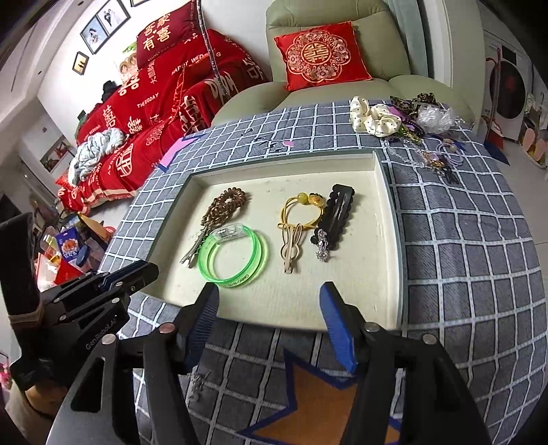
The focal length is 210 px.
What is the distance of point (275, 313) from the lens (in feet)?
0.627

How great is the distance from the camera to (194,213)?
0.314 metres

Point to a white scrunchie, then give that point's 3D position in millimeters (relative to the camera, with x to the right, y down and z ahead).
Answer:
[373,118], at (170, -187, 271)

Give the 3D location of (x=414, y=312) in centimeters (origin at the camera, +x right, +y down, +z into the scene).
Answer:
(13.2, 7.1, 14.7)

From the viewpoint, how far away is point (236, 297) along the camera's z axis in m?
0.213

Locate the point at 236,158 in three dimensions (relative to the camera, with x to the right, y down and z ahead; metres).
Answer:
(-0.060, -0.140, 0.371)

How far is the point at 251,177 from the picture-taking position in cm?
31.1

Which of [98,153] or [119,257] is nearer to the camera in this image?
[119,257]

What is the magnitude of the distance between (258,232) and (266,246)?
2.5 cm

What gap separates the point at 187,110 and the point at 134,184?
2.726 ft

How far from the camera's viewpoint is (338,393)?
0.132 m

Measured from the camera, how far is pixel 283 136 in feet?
1.201

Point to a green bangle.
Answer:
[235,256]

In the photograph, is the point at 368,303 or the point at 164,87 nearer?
the point at 368,303

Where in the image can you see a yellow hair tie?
[301, 212]

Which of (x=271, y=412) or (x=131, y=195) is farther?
(x=131, y=195)

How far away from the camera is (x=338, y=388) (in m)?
0.135

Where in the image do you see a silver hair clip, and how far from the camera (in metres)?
(194, 250), 0.262 metres

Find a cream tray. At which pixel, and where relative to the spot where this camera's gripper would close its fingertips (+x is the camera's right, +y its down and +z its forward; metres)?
(385, 205), offset (0.122, -0.066, 0.066)

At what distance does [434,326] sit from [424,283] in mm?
43

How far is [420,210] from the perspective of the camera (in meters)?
0.197

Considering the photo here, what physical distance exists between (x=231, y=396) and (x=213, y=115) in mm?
1008

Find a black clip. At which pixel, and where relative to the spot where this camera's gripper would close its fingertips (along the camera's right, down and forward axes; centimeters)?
(337,212), offset (7.5, -6.0, 9.3)
